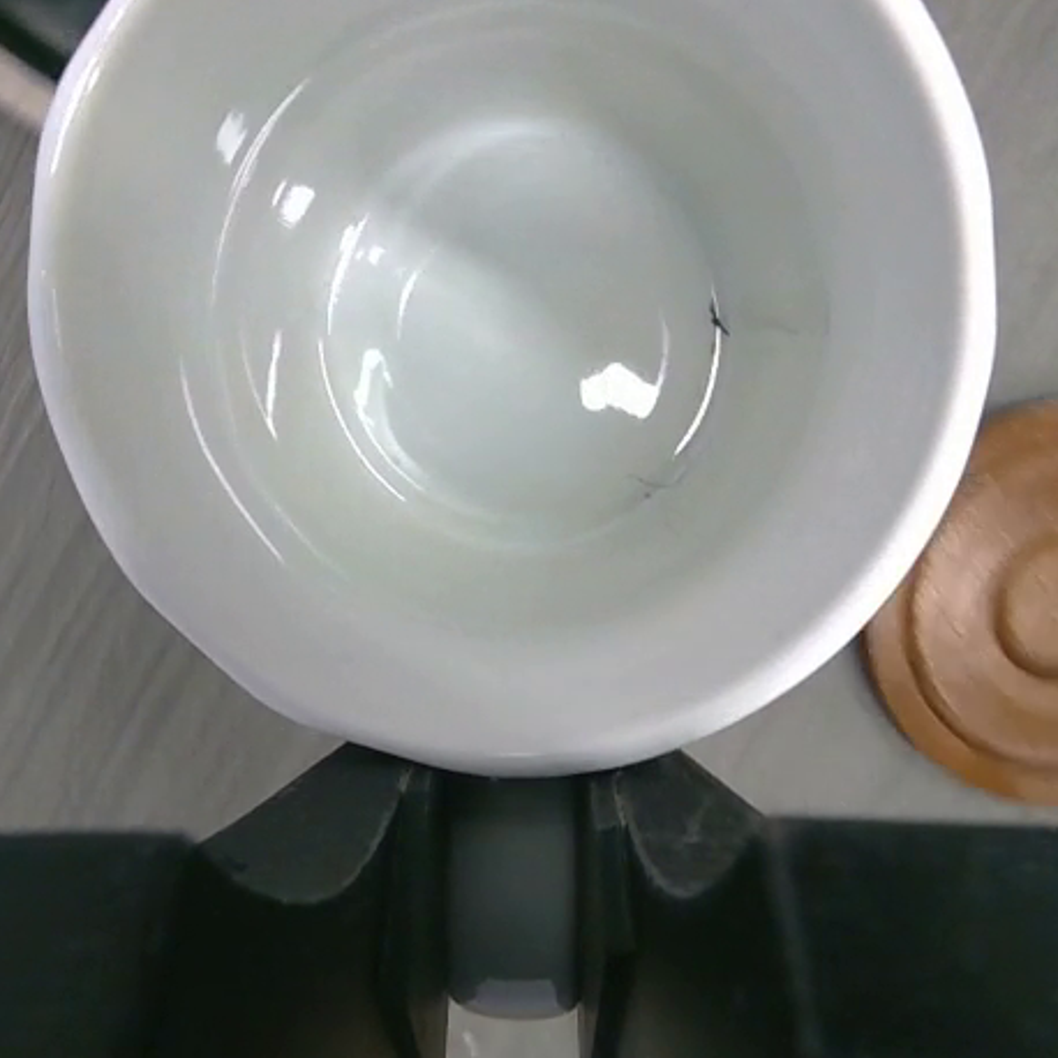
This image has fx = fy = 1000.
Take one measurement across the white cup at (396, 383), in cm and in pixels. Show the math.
Real size ≈ 8.5 cm
Edges: (42, 383), (985, 383)
Size in pixels = 985 − 42 = 943 px
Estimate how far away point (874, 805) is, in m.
0.28
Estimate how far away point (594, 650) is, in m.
0.10
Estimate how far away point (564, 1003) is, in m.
0.10
